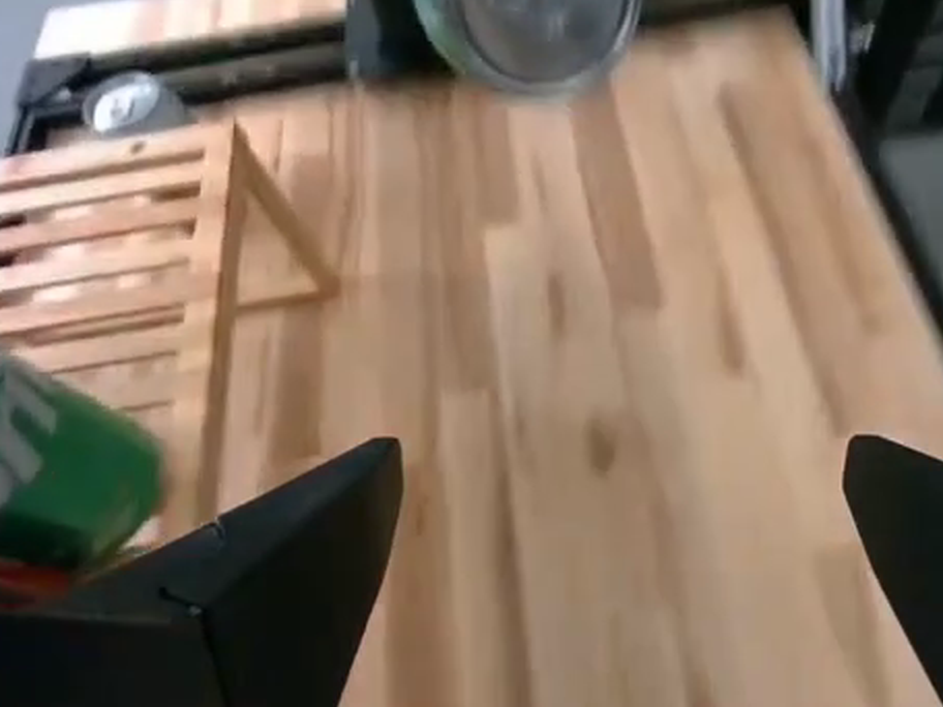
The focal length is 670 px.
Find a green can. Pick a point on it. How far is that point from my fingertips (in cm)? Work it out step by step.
Where the fingertips would meet: at (630, 469), depth ≈ 11.0 cm
Green can: at (34, 470), depth ≈ 22.2 cm
Forward = object depth - fingertip depth = 22.2 - 11.0 = 11.2 cm
Right of the fingertips ≈ -18.9 cm
Down from the fingertips ≈ 2.0 cm
Distance = sqrt(forward^2 + right^2 + down^2) = sqrt(11.2^2 + (-18.9)^2 + 2.0^2) = 22.1 cm
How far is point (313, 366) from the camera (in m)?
0.51
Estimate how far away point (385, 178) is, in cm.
58.8
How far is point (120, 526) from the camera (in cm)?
26.6
